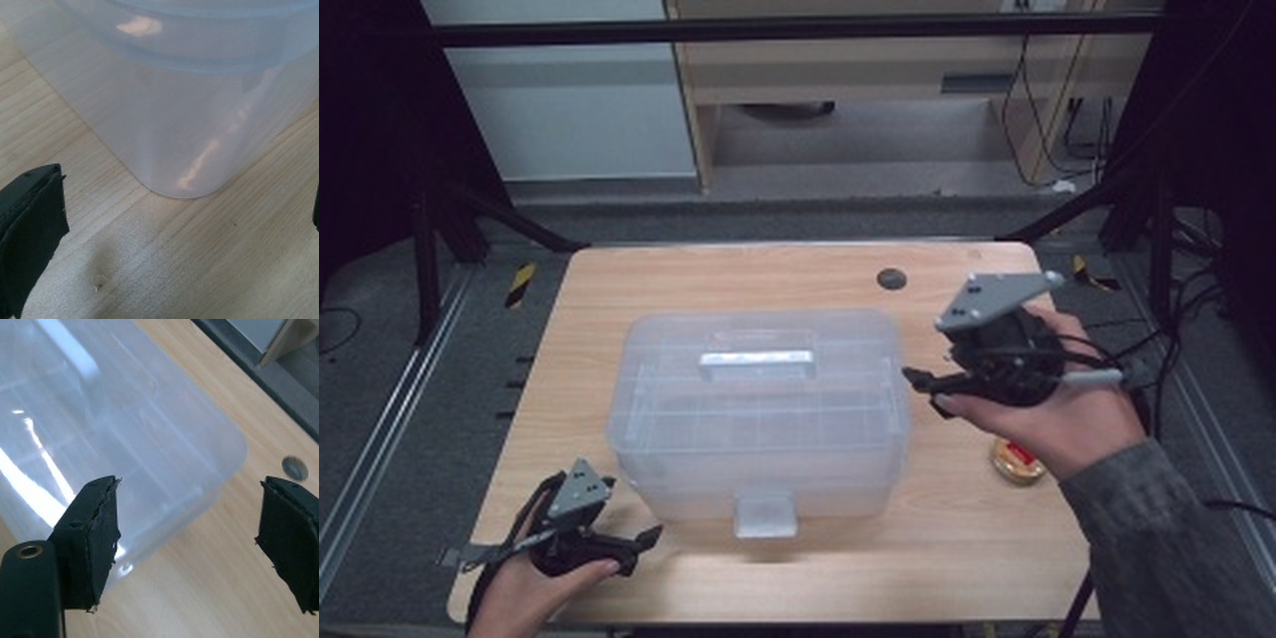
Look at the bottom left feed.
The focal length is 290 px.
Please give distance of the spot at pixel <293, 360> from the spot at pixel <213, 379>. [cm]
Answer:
around 140.7 centimetres
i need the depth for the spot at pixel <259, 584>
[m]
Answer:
around 0.373 metres
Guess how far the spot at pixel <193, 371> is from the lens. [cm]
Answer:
around 52.8 centimetres
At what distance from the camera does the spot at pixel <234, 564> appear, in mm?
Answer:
around 377 millimetres
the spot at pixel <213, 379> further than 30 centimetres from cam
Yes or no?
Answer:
yes
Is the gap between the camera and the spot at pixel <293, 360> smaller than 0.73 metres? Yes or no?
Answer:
no
